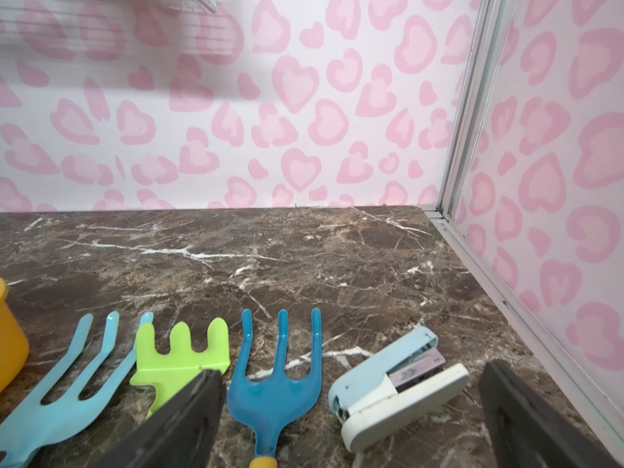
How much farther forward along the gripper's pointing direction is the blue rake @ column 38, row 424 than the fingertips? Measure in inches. 1.6 inches
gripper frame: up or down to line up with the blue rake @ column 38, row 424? Down
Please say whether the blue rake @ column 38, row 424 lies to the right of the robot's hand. No
